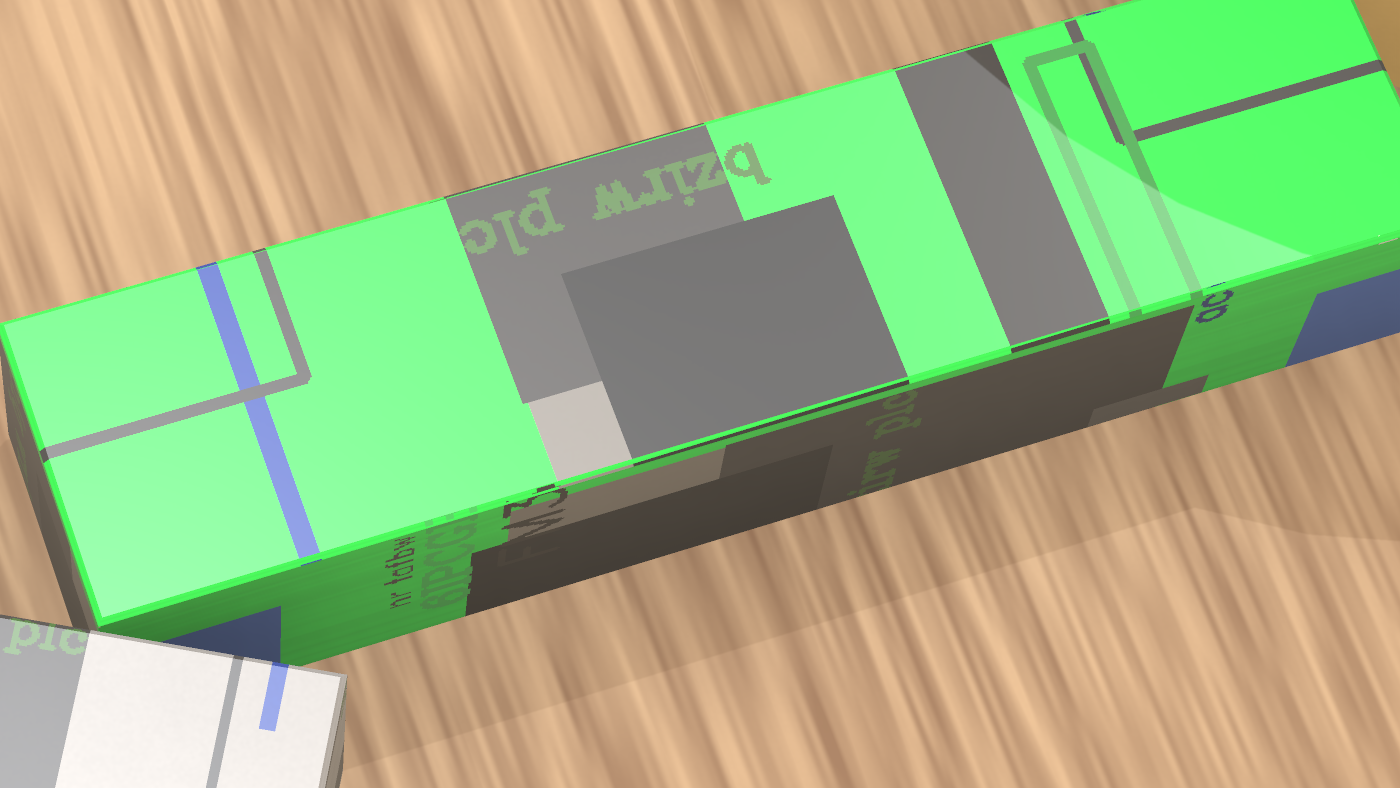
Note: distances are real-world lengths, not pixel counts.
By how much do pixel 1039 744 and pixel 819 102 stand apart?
0.311 ft

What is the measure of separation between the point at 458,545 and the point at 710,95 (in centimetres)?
9.7

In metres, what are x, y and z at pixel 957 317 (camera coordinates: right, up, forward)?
(0.035, 0.010, 0.692)

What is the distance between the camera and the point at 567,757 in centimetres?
70.1

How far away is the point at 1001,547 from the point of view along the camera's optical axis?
28.34 inches

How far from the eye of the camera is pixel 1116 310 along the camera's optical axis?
694mm

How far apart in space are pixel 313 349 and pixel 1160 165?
0.121 metres

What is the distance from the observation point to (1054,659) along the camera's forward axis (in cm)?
71.3

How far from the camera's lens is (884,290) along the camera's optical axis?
2.273 feet

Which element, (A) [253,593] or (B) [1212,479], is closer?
(A) [253,593]

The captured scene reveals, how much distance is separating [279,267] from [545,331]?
3.7 cm

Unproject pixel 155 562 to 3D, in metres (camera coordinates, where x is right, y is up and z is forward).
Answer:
(-0.072, -0.022, 0.668)

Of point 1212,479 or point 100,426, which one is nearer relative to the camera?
point 100,426

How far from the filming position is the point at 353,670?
704mm

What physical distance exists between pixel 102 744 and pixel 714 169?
11.8 centimetres

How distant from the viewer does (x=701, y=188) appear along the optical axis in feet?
2.287

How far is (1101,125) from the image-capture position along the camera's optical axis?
0.706m

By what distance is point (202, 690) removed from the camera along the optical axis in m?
0.661

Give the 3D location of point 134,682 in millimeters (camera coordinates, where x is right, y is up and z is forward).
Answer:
(-74, -38, 661)
